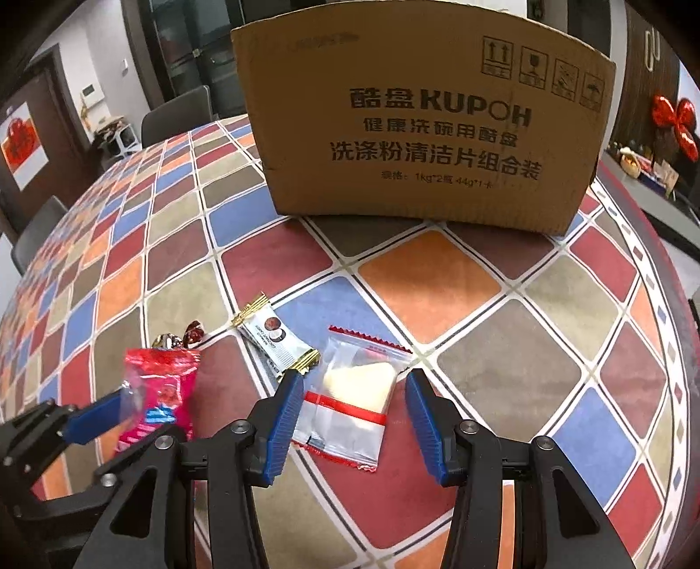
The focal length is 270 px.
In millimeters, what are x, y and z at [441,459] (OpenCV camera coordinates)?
(27, 51, 64)

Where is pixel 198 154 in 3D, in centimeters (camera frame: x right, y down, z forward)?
(-26.6, -23.3, 38.2)

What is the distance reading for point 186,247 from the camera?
21.2 cm

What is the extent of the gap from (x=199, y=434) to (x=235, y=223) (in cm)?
17.3

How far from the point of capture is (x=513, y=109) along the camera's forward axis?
106 millimetres

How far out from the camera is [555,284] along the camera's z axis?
146 mm

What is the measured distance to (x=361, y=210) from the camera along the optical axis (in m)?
0.188

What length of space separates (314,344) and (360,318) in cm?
2.9

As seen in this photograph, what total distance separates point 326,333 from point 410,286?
0.185 ft

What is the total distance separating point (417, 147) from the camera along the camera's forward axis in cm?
14.2

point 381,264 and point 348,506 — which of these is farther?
point 381,264

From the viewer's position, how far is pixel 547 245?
168 mm

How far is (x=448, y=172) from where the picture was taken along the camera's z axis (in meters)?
0.150

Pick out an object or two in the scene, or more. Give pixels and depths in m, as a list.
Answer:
- open cardboard box [420,131]: 0.133 m
- colourful checked cloth [482,350]: 0.127 m
- white snack [355,395]: 0.115 m

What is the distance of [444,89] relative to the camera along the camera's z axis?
11.0 centimetres

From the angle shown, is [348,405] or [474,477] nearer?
[474,477]

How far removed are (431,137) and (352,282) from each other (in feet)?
0.327

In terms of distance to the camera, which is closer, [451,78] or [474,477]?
[474,477]
